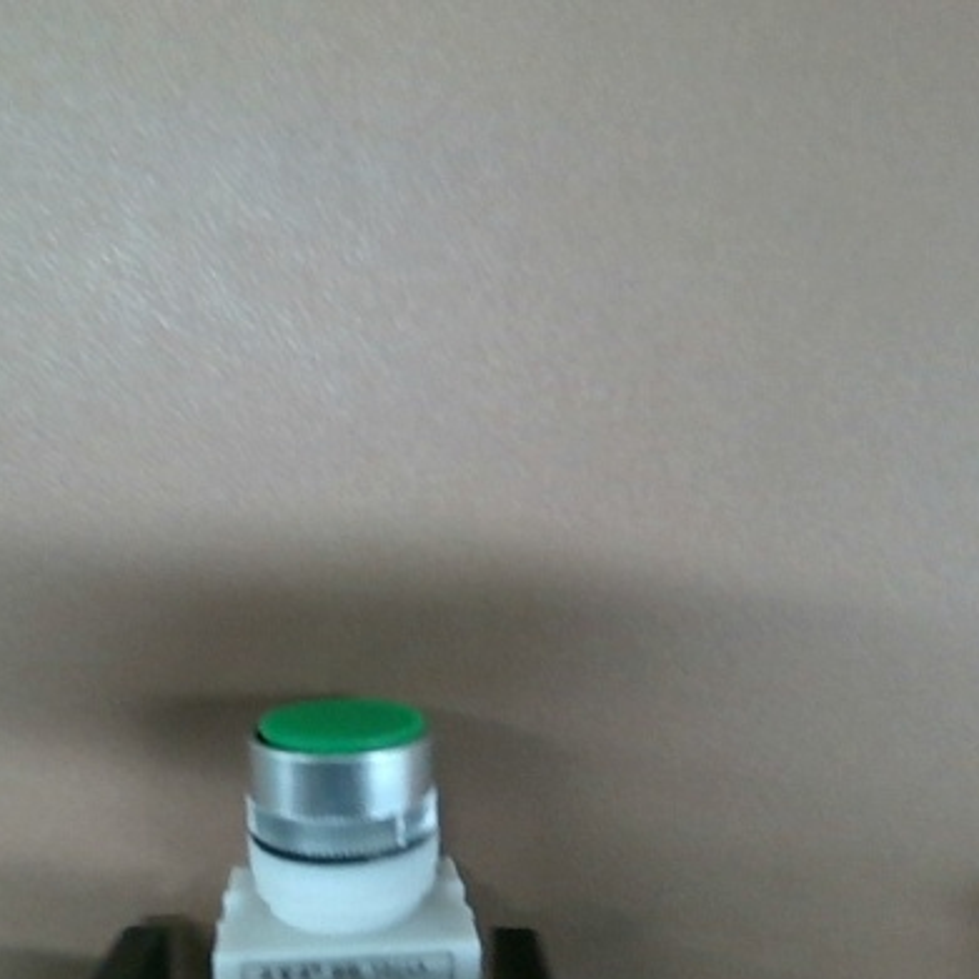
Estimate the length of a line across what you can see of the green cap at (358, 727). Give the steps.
Real size ≈ 2.4 cm
Edge pixels: (259, 727), (426, 727)
Size in pixels = 426 - 259 = 167 px
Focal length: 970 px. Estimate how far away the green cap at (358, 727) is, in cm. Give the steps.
Distance = focal length * real size / size in pixels = 970 * 2.4 / 167 = 13.9 cm
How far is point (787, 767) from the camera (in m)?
0.160
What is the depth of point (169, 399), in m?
0.143
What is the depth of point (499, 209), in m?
0.142
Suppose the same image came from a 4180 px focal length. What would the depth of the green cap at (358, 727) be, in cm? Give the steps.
Distance = focal length * real size / size in pixels = 4180 * 2.4 / 167 = 60.1 cm
